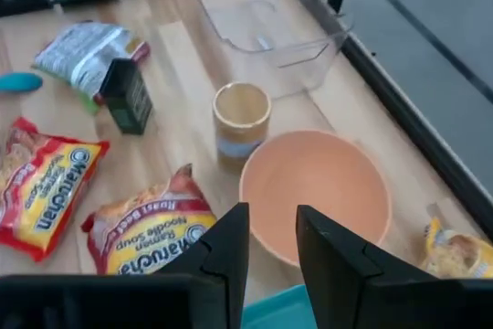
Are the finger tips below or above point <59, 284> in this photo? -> Above
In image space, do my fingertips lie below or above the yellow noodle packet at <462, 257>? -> Above
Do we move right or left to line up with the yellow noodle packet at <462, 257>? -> Right
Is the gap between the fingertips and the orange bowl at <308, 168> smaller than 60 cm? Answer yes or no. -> Yes
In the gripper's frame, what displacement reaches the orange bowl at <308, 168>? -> Right: 62 mm, then down: 72 mm, then forward: 235 mm
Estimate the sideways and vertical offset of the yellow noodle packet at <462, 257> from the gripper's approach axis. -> Right: 212 mm, then down: 139 mm
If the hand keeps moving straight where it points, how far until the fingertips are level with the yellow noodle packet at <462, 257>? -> Approximately 155 mm
